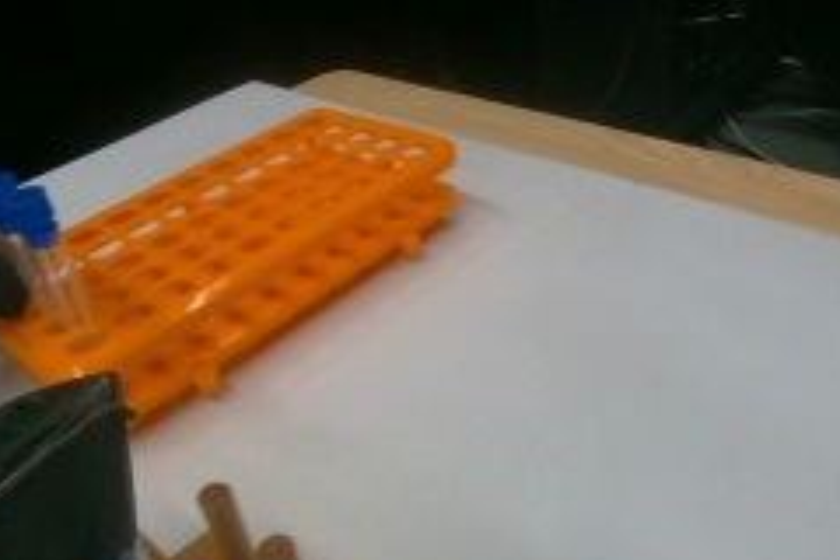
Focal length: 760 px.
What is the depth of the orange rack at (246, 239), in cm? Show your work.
True size: about 23.7 cm
Opposite edges: (20, 367), (452, 158)
Size in pixels = sqrt((452 - 20)^2 + (367 - 158)^2) = 480 px
Depth = focal length * true size / size in pixels = 760 * 23.7 / 480 = 37.5 cm
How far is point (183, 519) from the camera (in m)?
0.298
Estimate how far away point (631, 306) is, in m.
0.364
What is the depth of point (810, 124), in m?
1.852
